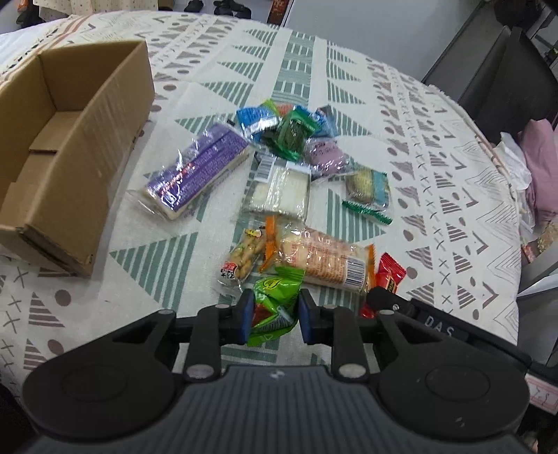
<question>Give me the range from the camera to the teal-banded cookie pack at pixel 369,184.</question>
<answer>26.2 cm</answer>
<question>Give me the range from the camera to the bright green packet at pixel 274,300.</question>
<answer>13.5 cm</answer>
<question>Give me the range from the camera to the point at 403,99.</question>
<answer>42.6 cm</answer>
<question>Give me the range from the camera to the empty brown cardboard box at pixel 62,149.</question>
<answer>10.5 cm</answer>
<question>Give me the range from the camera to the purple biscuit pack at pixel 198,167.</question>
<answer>20.5 cm</answer>
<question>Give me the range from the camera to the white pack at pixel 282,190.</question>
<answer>22.2 cm</answer>
